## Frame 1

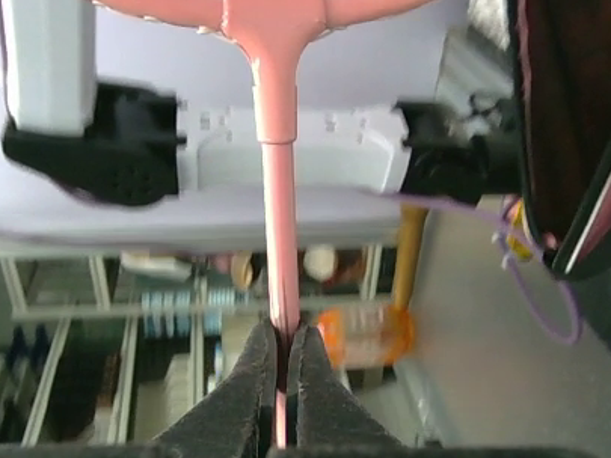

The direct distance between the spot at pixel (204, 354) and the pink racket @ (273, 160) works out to 8.5 ft.
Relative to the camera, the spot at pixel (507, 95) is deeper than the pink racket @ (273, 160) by 1.7 ft.
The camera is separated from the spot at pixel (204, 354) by 8.6 ft.
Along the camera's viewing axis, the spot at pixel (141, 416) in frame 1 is 7.9 ft out.
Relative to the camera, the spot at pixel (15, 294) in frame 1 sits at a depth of 8.5 ft.
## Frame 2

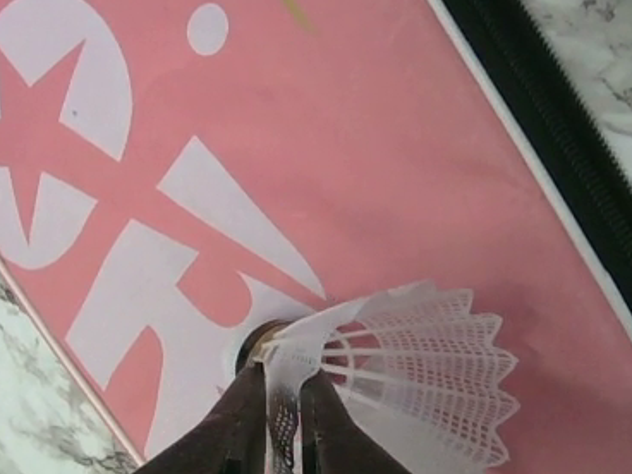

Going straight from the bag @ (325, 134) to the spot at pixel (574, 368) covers 0.3 ft.
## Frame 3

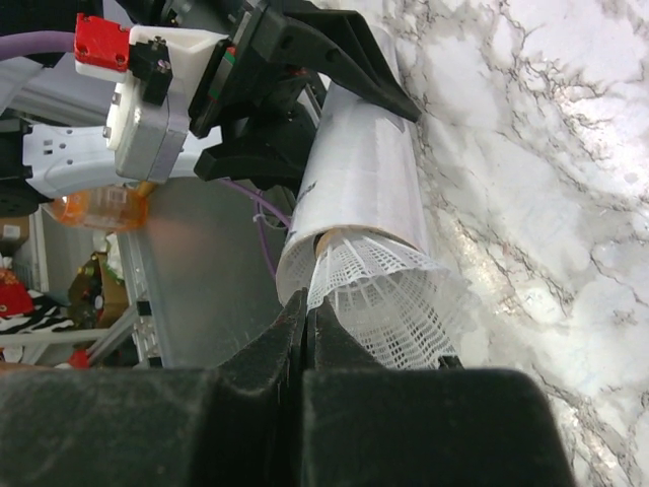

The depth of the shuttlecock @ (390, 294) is 0.5 ft.
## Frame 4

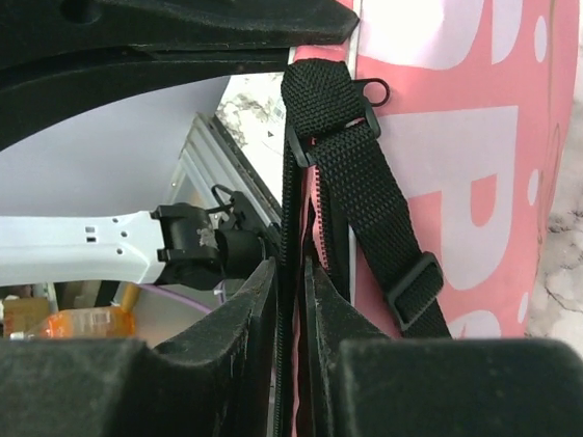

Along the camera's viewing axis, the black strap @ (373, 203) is 0.4 ft out.
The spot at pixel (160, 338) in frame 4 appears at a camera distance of 2.5 ft.
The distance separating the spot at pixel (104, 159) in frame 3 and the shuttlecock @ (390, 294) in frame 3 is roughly 1.2 ft.
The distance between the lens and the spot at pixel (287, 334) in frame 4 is 0.4 ft.
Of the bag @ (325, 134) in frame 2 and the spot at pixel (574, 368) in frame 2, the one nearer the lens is the spot at pixel (574, 368) in frame 2.
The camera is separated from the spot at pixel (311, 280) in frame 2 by 0.6 ft.
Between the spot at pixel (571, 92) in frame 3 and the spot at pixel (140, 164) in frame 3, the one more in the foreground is the spot at pixel (140, 164) in frame 3.
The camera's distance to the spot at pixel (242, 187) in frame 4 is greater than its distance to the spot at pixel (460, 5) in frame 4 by 1.5 ft.
